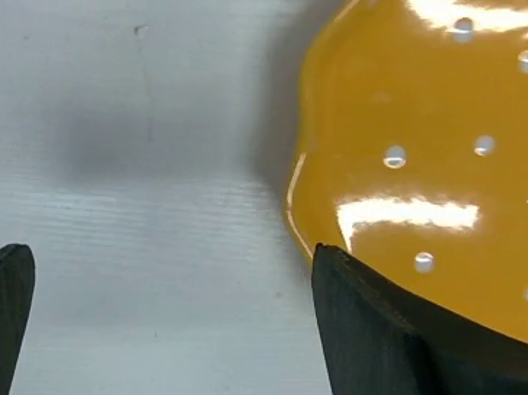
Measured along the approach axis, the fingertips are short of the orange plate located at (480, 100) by 0.067 m.
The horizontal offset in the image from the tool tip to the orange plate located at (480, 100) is 0.106 m to the right.
